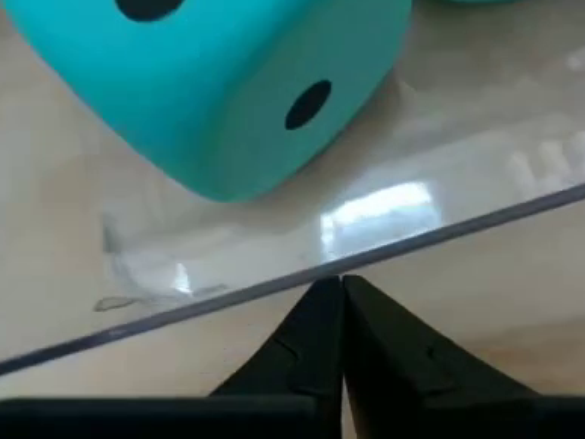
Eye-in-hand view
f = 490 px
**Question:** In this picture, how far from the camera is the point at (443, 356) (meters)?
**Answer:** 0.067

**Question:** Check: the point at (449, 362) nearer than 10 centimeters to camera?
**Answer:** yes

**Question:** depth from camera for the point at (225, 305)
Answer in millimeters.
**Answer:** 173

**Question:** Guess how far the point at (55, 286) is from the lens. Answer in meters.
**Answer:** 0.187

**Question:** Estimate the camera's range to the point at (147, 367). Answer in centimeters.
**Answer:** 17.6

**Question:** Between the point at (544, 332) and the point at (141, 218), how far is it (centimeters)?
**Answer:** 14.4

